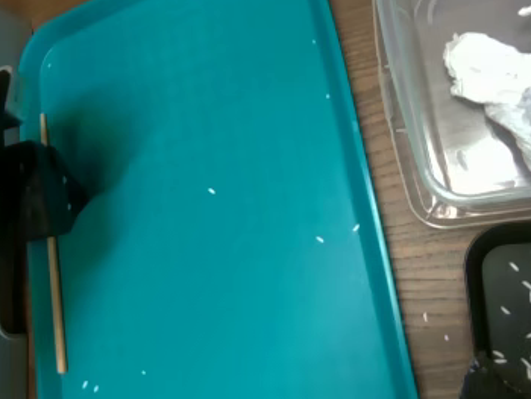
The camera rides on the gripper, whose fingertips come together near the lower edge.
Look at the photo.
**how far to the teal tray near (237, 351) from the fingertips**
Around 27.4 cm.

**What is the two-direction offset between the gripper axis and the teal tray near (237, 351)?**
Right by 1.0 cm, then down by 17.6 cm.

